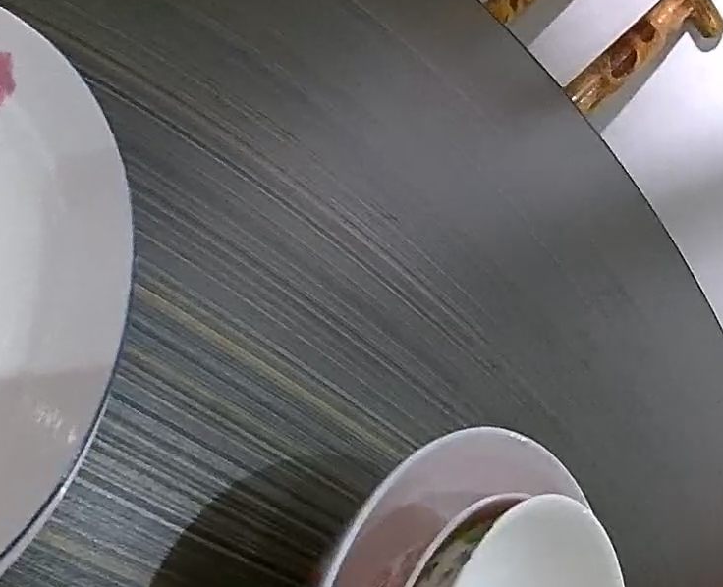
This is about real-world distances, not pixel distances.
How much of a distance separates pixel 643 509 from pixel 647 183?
1.685 feet

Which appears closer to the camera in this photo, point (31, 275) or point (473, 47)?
point (31, 275)

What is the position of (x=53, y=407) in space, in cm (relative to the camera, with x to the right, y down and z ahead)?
(-6.2, 2.1, 10.8)

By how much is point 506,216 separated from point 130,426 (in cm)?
24.2

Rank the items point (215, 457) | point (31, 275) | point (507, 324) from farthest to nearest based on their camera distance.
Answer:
1. point (507, 324)
2. point (215, 457)
3. point (31, 275)

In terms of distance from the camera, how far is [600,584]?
15.8 cm

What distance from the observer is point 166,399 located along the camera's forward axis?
168mm

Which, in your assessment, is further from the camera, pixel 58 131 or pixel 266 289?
pixel 266 289

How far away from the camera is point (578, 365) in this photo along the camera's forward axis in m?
0.338

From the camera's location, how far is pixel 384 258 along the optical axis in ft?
0.827

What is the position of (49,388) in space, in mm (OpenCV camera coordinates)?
(-64, 17, 111)

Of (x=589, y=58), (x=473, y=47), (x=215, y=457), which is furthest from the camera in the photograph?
(x=589, y=58)

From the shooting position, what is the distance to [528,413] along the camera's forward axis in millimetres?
287

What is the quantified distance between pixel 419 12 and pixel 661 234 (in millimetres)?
326

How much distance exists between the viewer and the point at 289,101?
0.818ft

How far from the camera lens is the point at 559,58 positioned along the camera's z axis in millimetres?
659

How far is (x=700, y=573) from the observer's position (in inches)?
16.66

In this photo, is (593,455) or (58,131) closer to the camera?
(58,131)

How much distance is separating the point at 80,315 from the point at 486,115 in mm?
304

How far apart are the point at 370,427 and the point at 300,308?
5.0 cm

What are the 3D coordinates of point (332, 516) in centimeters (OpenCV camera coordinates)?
(-0.9, 7.5, 19.3)

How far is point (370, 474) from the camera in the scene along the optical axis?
21.0cm

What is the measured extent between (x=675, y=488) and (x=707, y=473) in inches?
3.97
